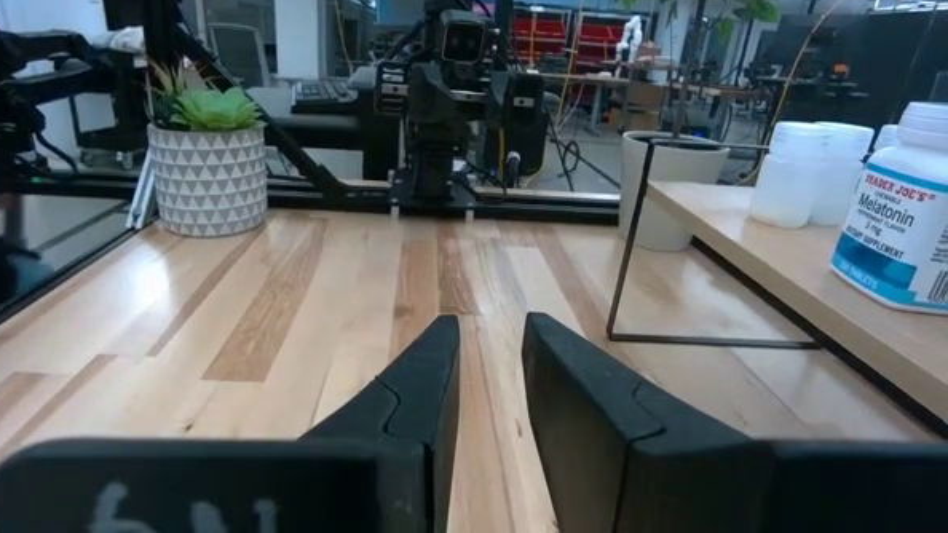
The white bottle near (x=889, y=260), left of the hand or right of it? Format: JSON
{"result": "right"}
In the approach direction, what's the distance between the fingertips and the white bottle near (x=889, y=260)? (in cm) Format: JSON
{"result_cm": 12.2}
